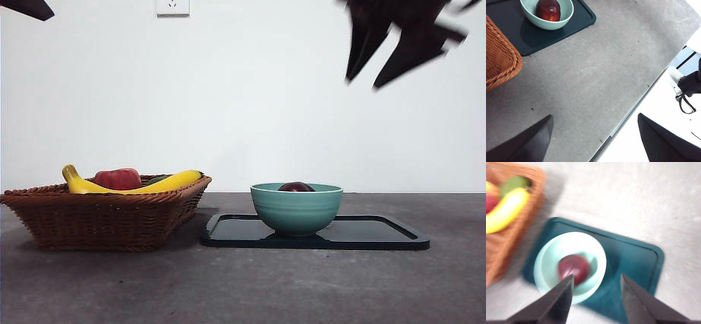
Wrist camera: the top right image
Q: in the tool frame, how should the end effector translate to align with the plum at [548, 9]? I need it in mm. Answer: Left 110mm; up 100mm.
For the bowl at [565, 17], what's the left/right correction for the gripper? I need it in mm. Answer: Left 80mm.
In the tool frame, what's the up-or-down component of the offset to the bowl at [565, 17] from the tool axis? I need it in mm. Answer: Up 86mm.
